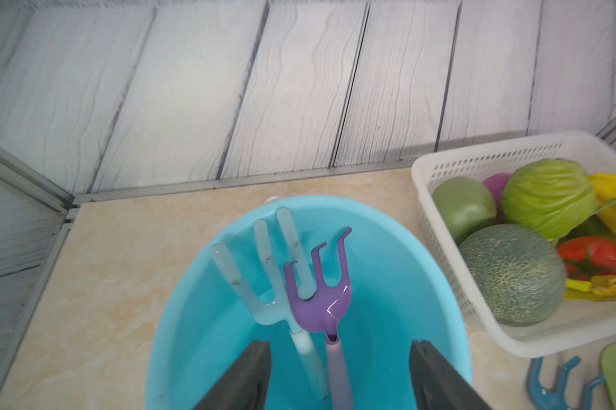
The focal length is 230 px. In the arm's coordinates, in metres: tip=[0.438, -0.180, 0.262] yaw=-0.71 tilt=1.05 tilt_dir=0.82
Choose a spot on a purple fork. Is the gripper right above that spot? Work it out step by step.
Purple fork: at (319, 312)
Spot straight below the gripper: (319, 362)
Offset right in the image ≈ -0.004 m
Offset up in the image ≈ 0.026 m
Image right, in the arm's axes = (cos(yaw), sin(yaw)) = (cos(-0.71), sin(-0.71)) = (0.758, -0.652)
Image up, in the arm's axes = (-sin(yaw), cos(yaw)) = (0.652, 0.758)
Move = offset right · image right + offset up · image up = -0.004 · (0.758, -0.652) + 0.026 · (0.652, 0.758) = (0.014, 0.022) m
Target = tip + move = (0.438, -0.180) + (0.014, 0.022) = (0.452, -0.158) m
Distance to move = √(0.014² + 0.022²) = 0.026 m
Lined up (within 0.02 m)? 0.026 ≥ 0.02, so no
